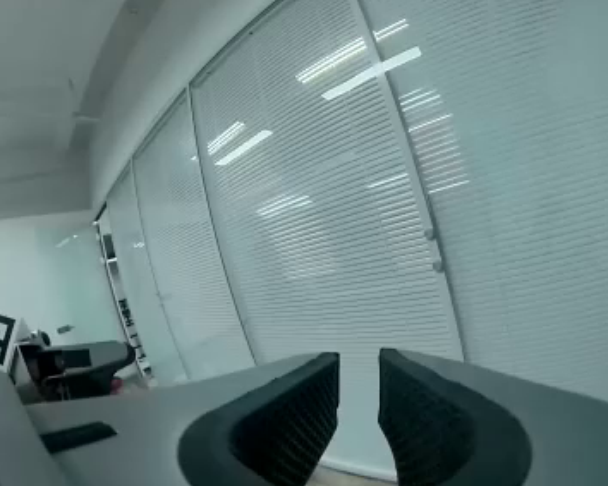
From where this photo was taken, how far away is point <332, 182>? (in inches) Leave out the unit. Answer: 39.8
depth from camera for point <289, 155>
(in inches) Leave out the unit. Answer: 44.2
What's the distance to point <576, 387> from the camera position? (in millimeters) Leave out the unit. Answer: 540
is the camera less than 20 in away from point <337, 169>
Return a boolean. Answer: false
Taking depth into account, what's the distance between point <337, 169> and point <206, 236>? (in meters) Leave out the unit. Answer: 0.988
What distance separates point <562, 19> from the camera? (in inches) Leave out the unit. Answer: 15.0
